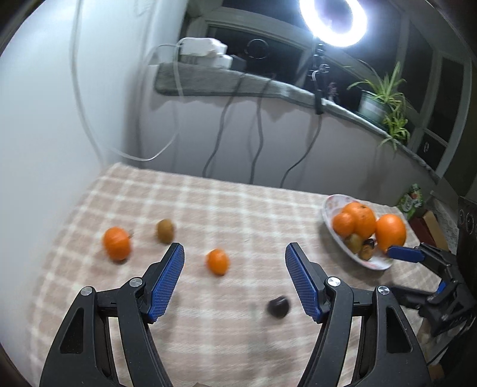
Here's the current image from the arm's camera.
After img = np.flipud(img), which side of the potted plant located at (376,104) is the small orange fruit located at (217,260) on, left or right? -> left
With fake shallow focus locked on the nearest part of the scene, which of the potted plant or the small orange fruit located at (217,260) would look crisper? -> the small orange fruit
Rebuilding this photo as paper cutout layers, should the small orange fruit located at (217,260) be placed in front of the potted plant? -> yes
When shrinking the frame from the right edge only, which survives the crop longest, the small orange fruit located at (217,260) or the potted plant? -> the small orange fruit
